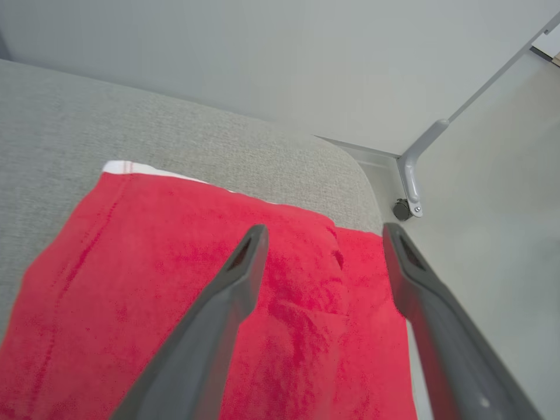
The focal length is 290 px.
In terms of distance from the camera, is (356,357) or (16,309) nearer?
(16,309)

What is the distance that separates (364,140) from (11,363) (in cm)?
78.6

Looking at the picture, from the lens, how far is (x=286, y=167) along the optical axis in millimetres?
302

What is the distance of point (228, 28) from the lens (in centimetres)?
51.8

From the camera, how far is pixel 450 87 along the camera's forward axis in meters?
0.625

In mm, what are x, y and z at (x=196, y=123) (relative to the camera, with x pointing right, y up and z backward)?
(-80, 83, -287)

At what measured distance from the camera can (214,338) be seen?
68mm

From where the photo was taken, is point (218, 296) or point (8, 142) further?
point (8, 142)

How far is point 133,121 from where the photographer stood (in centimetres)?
26.3

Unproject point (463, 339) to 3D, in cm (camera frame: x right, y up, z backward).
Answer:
(4.0, -2.8, -5.8)

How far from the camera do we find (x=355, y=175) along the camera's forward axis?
34.7 centimetres

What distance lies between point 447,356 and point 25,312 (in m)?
0.186

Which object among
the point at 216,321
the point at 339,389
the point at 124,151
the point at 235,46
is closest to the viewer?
the point at 216,321

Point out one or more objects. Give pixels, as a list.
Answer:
- garment [174, 280]

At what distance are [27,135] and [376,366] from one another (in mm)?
314

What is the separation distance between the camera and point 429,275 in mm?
75

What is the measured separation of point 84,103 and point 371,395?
0.330 m

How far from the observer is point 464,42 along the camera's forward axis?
0.524 metres
